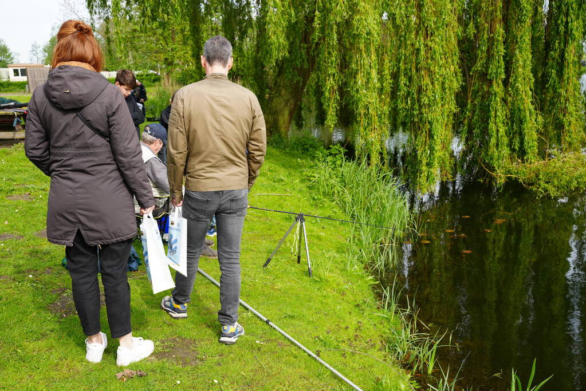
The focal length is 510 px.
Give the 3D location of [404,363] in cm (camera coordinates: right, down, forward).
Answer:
(99, 150, 455)

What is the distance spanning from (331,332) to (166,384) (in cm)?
169

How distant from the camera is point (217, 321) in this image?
4016mm

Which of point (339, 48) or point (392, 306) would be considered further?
point (339, 48)

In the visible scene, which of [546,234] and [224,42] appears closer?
[224,42]

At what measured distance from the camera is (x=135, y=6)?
10.2 metres

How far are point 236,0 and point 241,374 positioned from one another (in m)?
9.80

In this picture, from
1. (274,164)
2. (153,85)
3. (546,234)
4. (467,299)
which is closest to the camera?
(467,299)

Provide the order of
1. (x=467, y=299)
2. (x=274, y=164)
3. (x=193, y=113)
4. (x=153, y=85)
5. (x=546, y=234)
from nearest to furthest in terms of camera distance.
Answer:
1. (x=193, y=113)
2. (x=467, y=299)
3. (x=546, y=234)
4. (x=274, y=164)
5. (x=153, y=85)

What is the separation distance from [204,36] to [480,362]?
8.45m

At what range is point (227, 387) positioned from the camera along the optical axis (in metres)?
3.25

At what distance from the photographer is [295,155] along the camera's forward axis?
11117 millimetres

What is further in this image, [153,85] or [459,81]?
[153,85]

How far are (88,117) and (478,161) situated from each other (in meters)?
8.52

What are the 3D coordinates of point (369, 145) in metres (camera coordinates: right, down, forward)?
(1.33, -0.87, 8.84)

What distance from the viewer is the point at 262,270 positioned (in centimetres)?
542

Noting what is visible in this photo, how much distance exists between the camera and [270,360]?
3.63m

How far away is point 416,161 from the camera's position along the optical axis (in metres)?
8.95

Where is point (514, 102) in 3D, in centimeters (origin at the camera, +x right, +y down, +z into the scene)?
(384, -161, 886)

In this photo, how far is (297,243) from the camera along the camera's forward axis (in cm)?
607

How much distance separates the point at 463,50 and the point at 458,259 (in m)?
4.32

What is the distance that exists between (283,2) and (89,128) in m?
6.63

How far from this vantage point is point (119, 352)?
3211mm
